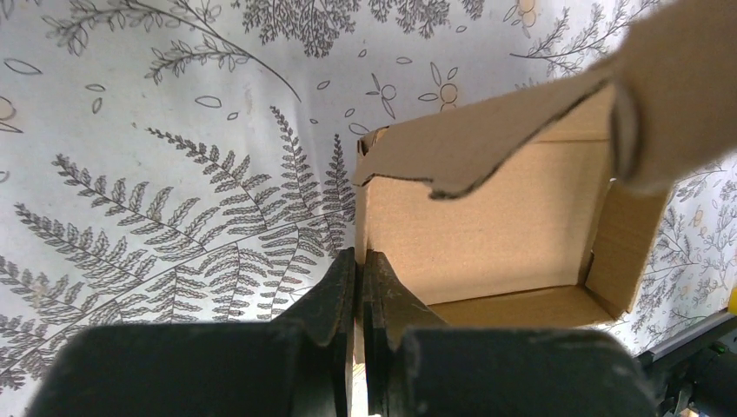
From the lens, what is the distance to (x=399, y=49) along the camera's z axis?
159 millimetres

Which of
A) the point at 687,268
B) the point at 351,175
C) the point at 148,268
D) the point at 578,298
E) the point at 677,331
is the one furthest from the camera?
the point at 677,331

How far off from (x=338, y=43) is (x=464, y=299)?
0.13 m

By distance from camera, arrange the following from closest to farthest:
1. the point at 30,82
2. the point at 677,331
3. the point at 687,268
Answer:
the point at 30,82 < the point at 687,268 < the point at 677,331

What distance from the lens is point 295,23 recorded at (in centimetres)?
13.9

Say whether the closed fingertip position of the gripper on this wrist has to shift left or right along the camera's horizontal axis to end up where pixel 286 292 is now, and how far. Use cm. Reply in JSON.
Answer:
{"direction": "left", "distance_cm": 3.5}

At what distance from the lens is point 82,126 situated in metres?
0.12

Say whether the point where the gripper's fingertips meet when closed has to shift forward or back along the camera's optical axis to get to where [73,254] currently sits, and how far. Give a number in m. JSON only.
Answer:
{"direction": "back", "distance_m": 0.021}

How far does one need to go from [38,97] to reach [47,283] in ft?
0.20

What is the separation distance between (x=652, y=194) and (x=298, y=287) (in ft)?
0.52

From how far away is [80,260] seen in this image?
129 millimetres

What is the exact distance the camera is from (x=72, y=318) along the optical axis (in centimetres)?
13.3

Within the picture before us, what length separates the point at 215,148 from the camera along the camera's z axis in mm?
139

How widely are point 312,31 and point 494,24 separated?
0.09 m

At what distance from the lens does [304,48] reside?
0.14m

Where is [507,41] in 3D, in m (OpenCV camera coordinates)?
(0.067, -0.083, 0.181)

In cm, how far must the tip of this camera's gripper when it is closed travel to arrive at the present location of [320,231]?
2.7

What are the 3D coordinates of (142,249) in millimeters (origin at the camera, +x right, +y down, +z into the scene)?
(-84, 14, 137)

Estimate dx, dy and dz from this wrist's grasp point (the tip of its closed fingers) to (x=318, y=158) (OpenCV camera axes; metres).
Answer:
(-0.019, -0.041, 0.007)

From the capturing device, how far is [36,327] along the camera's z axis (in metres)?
0.13

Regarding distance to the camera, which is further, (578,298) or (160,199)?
(578,298)

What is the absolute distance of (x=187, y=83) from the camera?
0.13m

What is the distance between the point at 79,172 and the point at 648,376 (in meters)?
0.41

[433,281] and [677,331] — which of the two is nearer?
[433,281]

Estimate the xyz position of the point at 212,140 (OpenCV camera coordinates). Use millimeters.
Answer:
(-58, -27, 138)

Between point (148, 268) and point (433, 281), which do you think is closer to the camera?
point (148, 268)

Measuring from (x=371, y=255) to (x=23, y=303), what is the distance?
11.9cm
